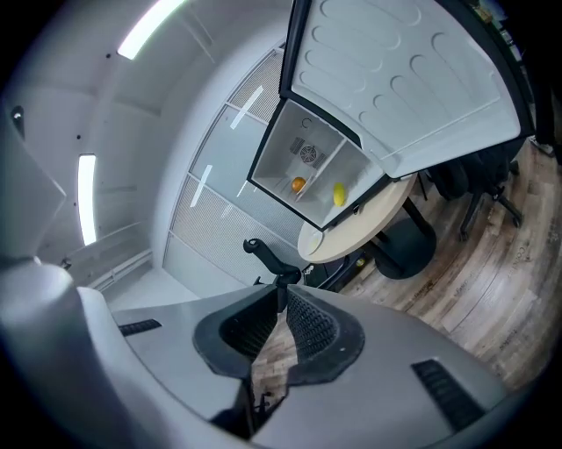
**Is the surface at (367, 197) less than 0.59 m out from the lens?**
Yes.

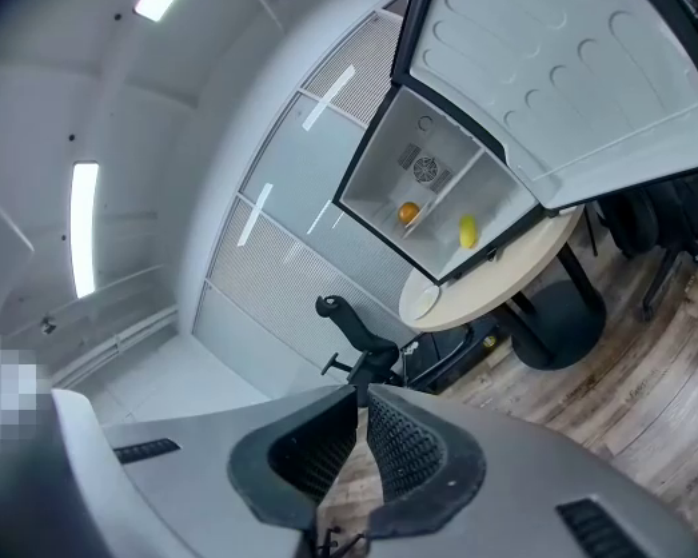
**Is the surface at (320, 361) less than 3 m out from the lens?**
Yes.

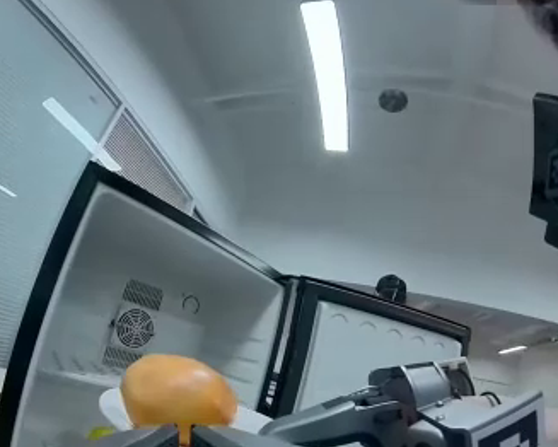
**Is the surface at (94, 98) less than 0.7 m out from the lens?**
No.

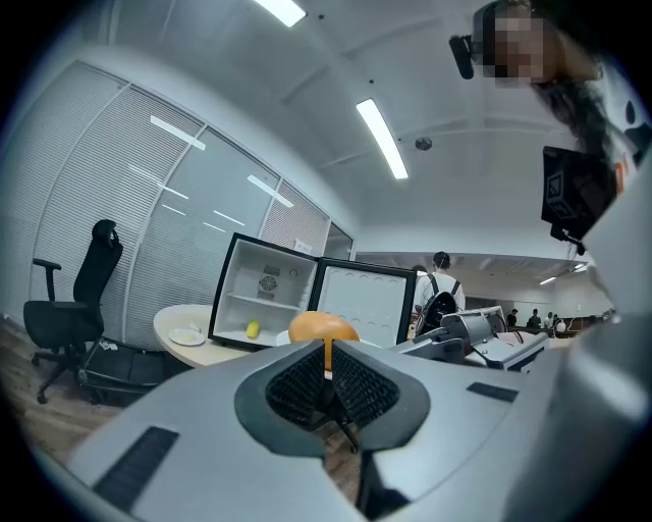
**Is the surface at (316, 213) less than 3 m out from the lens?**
Yes.

